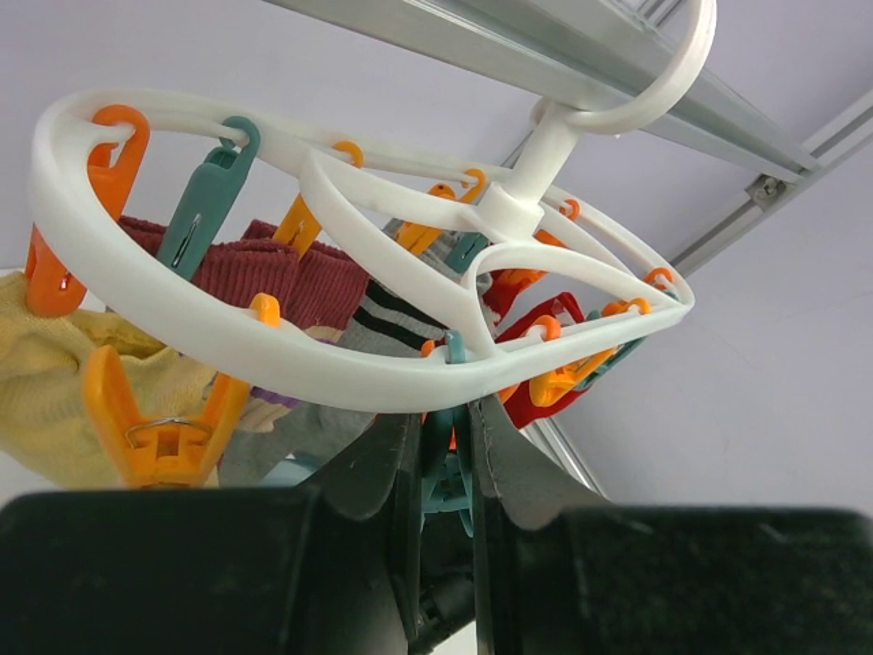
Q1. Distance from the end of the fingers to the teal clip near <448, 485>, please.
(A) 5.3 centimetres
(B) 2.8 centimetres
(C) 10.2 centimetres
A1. (B)

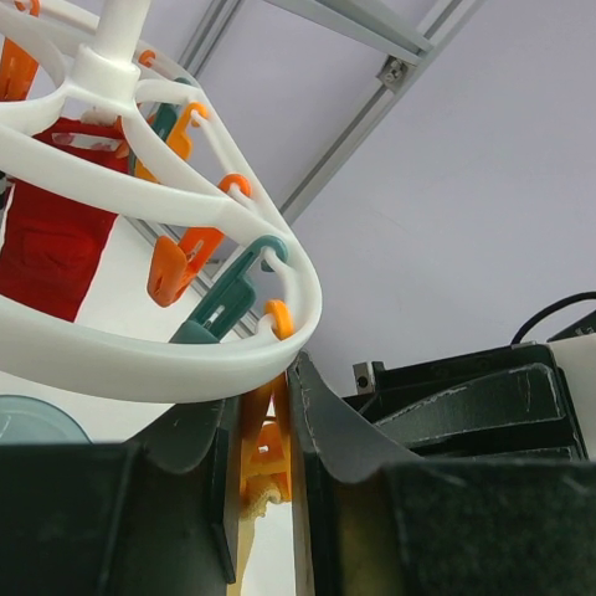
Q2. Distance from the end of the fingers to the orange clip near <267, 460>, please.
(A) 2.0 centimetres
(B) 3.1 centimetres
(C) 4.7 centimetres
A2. (B)

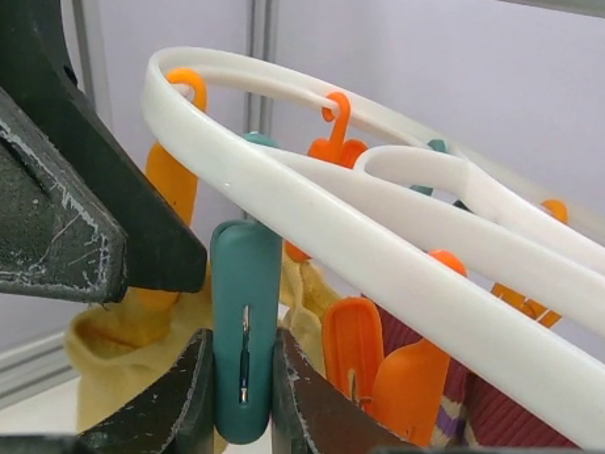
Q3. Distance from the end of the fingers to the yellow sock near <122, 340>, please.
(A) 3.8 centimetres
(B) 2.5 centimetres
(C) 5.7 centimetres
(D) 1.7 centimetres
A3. (A)

